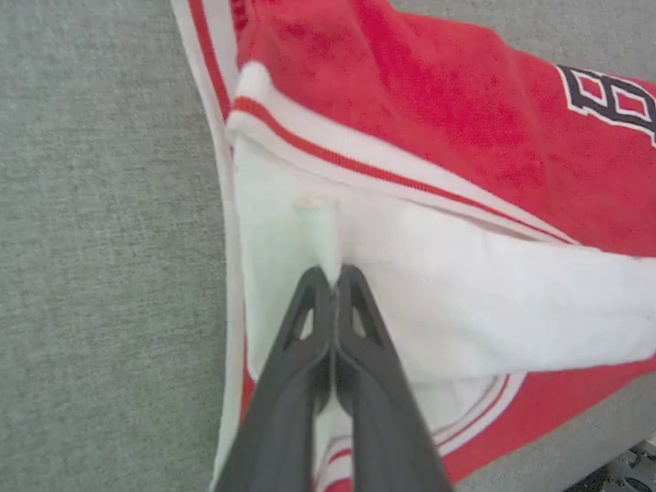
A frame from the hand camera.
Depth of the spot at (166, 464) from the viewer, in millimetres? That's 125 mm.
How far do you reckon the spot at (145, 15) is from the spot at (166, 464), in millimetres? My estimate is 124 mm.
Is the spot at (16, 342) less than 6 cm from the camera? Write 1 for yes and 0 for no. 0
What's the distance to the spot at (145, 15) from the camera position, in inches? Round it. Depth: 5 in.
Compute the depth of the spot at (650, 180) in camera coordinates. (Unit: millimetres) Its depth is about 197 mm.
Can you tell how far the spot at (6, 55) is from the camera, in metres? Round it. It's roughly 0.11 m from the lens.
